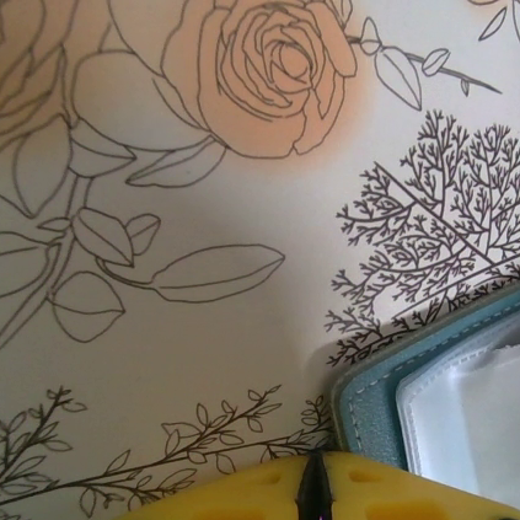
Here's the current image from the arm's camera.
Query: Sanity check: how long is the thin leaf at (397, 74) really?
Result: 10 mm.
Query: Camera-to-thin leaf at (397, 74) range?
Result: 77 mm.
